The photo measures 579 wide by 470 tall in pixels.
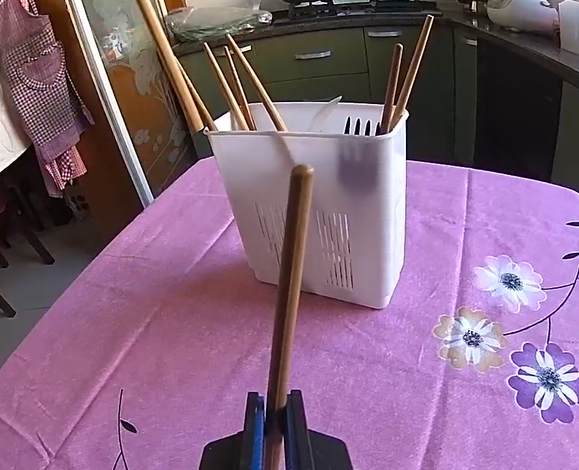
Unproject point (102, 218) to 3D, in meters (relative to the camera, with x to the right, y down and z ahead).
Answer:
(-0.781, -0.093, 1.566)

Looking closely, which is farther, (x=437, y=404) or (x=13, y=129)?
(x=13, y=129)

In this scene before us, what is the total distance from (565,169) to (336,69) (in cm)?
110.7

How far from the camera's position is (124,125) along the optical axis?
51.30 inches

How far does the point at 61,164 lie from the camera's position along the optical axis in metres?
1.284

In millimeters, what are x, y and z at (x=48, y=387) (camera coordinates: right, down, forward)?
(-232, 137, 314)

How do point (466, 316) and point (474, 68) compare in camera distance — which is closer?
point (466, 316)

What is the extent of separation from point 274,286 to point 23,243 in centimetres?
242.5

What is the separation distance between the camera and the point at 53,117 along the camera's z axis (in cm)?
117.8

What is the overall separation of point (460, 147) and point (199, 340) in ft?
5.818

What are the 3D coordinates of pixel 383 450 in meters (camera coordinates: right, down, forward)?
(0.064, 0.138, 0.230)

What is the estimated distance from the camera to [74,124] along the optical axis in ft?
4.098

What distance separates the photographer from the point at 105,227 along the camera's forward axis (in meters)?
1.591

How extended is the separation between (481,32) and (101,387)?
1.539 metres

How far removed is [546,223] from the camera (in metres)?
0.394

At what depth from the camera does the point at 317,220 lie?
0.978ft

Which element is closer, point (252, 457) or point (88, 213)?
point (252, 457)

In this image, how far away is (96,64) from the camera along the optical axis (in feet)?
3.706

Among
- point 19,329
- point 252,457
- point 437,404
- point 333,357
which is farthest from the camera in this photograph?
point 19,329

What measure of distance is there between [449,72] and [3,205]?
2.198 meters

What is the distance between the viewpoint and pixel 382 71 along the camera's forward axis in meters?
1.670

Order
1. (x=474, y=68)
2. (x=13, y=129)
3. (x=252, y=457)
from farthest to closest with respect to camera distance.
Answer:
(x=474, y=68) > (x=13, y=129) > (x=252, y=457)

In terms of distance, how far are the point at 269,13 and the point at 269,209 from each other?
1.703 metres
